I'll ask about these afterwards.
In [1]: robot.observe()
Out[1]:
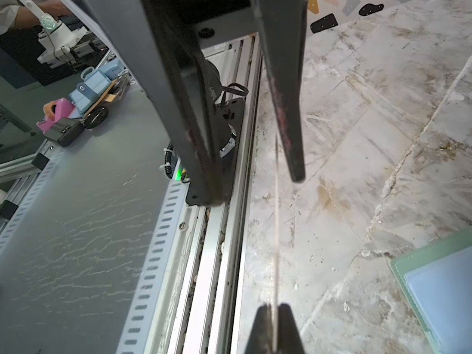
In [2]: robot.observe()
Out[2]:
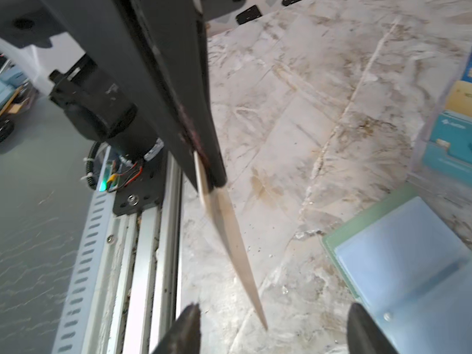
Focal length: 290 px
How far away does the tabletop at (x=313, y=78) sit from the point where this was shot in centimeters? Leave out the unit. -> 40.4
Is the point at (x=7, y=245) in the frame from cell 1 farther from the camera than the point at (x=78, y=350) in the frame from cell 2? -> yes
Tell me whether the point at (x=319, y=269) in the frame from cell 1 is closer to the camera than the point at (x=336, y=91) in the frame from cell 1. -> yes
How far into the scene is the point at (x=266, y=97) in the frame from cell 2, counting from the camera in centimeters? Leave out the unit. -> 42.1
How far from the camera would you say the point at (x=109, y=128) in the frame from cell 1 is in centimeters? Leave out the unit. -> 68.0
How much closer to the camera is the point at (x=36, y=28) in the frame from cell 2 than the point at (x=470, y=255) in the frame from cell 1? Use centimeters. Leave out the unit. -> 11.2
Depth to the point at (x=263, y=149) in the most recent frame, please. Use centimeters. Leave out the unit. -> 37.4
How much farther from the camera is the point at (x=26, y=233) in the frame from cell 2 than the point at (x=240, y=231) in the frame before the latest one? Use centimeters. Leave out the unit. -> 9.8
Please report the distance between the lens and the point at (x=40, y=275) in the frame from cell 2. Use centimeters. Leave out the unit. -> 41.1
